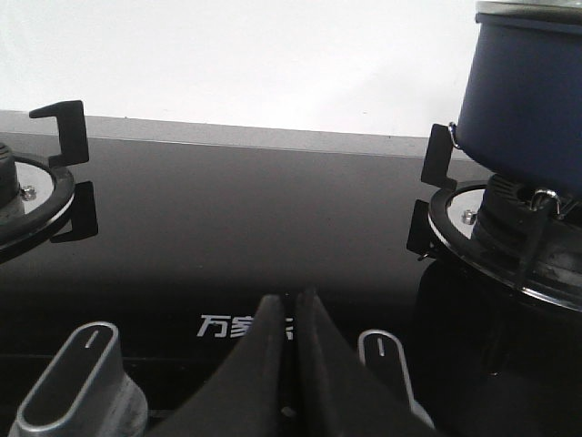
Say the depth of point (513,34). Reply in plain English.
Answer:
Measured from the camera, point (513,34) is 9.4 inches away.
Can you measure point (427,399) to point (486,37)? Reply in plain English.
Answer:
Taking depth into account, point (427,399) and point (486,37) are 7.8 inches apart.
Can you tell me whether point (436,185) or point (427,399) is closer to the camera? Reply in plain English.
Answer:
Measured from the camera, the closer of point (436,185) and point (427,399) is point (427,399).
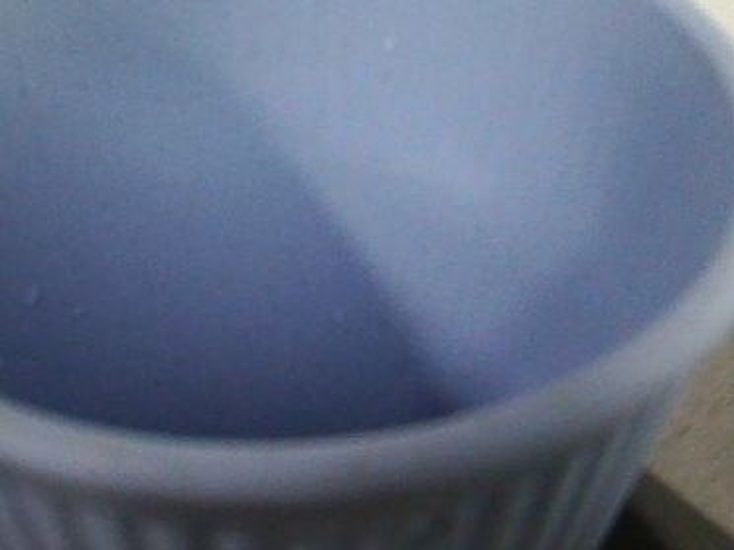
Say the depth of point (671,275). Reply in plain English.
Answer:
Measured from the camera, point (671,275) is 3.3 inches away.
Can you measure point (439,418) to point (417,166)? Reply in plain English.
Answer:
Taking depth into account, point (439,418) and point (417,166) are 1.5 inches apart.
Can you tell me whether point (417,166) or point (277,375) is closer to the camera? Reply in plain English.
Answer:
Measured from the camera, the closer of point (417,166) and point (277,375) is point (417,166).
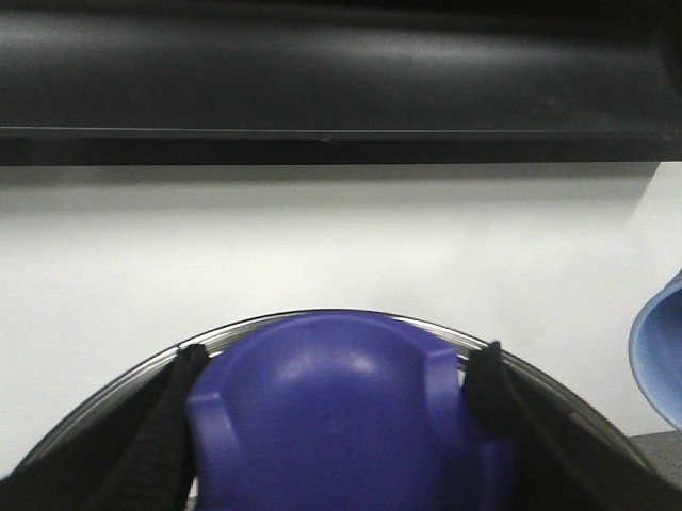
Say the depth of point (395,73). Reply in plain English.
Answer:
Measured from the camera, point (395,73) is 14.2 inches away.
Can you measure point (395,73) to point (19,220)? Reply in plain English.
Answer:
Taking depth into account, point (395,73) and point (19,220) are 11.0 inches apart.
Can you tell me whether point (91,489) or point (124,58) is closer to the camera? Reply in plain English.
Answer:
Measured from the camera, the closer of point (91,489) and point (124,58) is point (91,489).
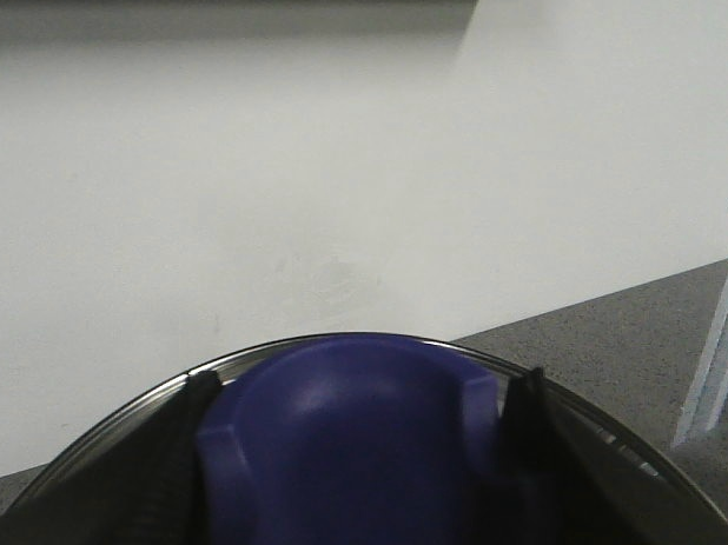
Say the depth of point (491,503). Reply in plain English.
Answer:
Measured from the camera, point (491,503) is 3.7 inches away.
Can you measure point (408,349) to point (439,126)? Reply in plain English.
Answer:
Taking depth into account, point (408,349) and point (439,126) are 12.9 inches apart.
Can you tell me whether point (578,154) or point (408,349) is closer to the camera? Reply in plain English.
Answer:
Measured from the camera, the closer of point (578,154) and point (408,349) is point (408,349).
